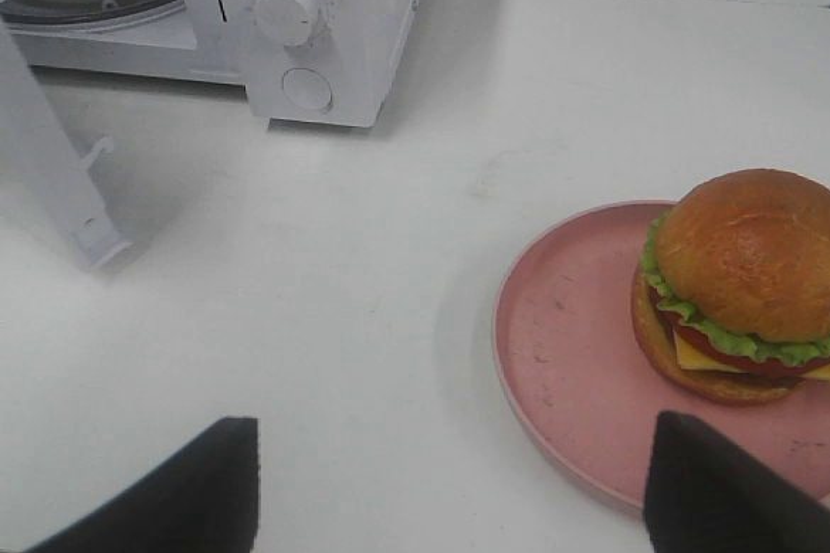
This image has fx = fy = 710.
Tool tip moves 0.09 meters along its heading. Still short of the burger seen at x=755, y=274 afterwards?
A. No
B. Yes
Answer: B
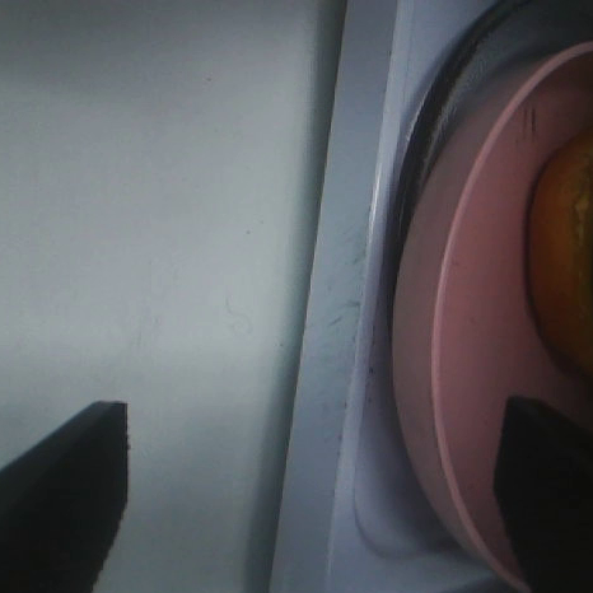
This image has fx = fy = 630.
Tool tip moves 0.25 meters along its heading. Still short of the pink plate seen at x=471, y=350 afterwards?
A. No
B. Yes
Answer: A
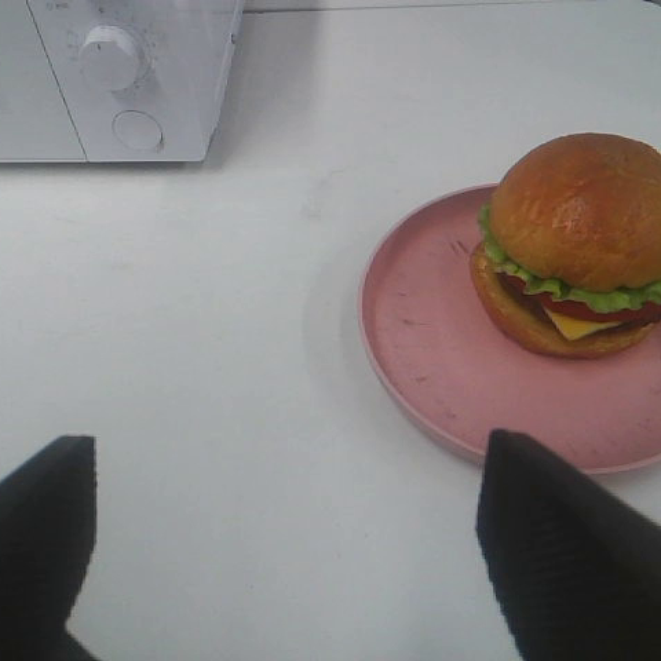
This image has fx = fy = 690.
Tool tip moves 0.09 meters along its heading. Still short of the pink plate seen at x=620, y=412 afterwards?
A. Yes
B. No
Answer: A
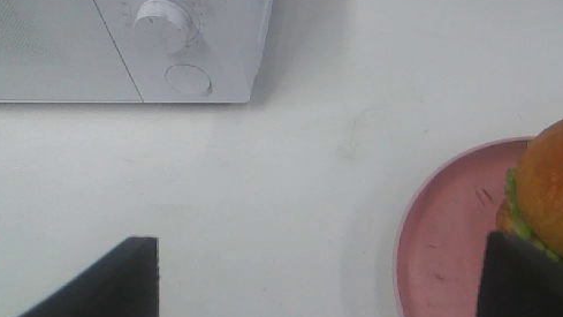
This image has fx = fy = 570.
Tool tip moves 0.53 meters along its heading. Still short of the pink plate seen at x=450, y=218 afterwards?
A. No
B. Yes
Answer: A
